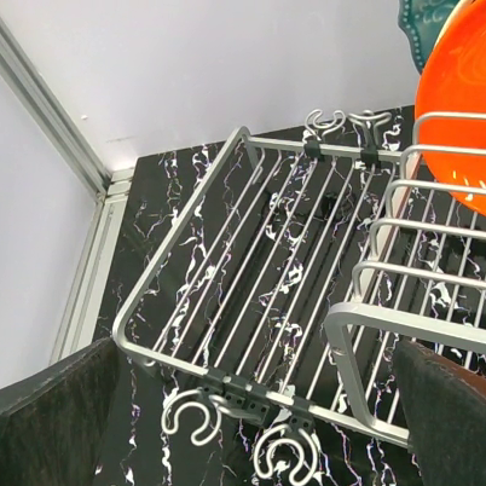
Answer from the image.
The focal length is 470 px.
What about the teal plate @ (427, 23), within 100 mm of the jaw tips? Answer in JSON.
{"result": false}
